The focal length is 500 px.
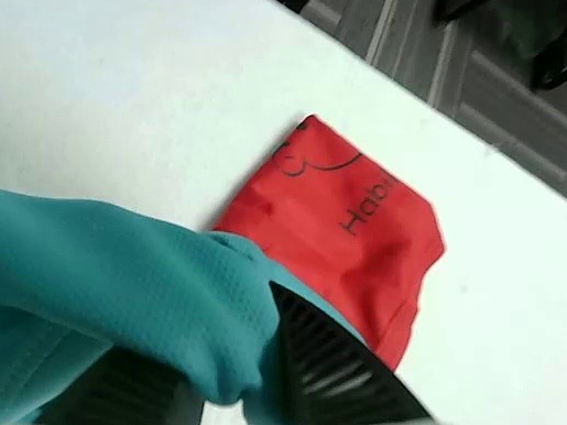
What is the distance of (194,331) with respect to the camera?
0.348 feet

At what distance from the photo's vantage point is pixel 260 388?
0.11m

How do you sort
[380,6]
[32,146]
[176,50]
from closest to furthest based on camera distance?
[32,146], [176,50], [380,6]

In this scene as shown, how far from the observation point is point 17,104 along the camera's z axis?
1.051 feet

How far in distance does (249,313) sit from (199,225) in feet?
0.78

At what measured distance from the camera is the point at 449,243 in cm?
43.4

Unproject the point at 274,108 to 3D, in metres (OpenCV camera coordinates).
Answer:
(-0.007, -0.084, 0.401)

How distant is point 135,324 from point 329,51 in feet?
1.26

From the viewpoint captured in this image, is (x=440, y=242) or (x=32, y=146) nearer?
(x=32, y=146)

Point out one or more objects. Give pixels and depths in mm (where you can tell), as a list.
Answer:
- teal shirt (109, 279)
- folded red shirt (351, 233): 376 mm

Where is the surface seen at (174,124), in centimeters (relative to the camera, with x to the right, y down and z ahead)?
(-7.9, -6.4, 36.1)

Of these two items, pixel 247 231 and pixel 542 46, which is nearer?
pixel 247 231

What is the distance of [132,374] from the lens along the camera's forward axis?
0.10 metres

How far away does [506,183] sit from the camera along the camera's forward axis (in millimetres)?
488

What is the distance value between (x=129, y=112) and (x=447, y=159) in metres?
0.28

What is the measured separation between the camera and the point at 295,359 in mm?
102

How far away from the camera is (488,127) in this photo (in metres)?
1.63

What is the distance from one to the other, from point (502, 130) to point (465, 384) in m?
1.44
